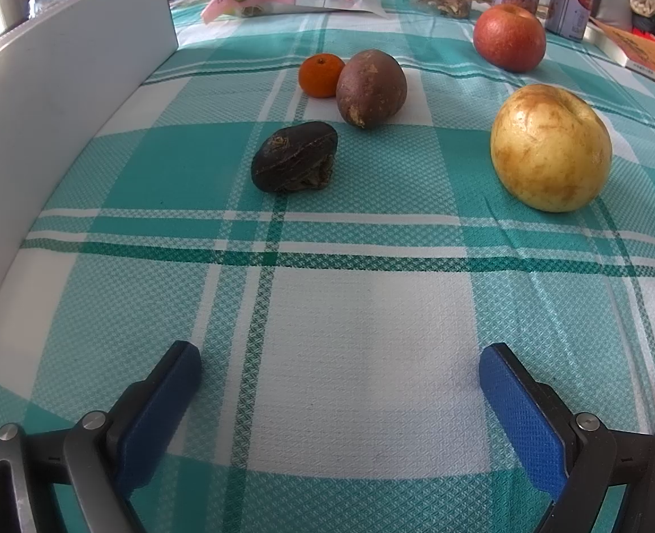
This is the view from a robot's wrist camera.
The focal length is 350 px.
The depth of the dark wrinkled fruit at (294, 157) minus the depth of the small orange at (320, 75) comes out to -55 mm.
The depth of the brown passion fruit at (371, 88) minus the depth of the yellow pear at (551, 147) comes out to 44 mm.
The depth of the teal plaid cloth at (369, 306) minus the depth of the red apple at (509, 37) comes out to -87 mm.
